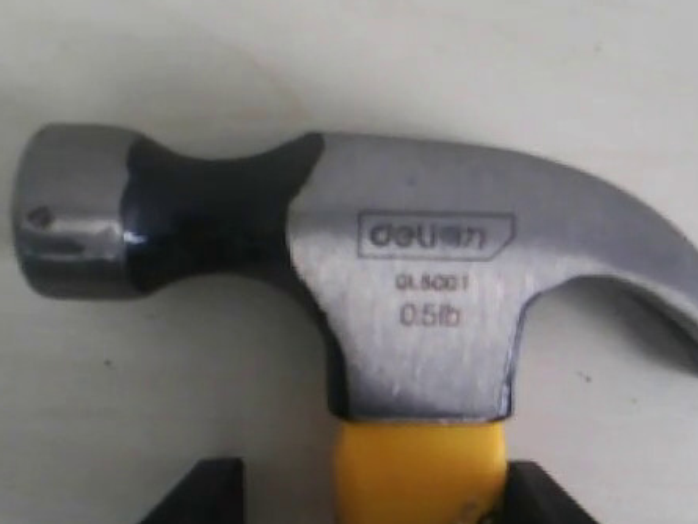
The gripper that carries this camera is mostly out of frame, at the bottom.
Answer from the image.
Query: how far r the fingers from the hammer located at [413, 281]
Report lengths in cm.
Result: Close to 4.3 centimeters.
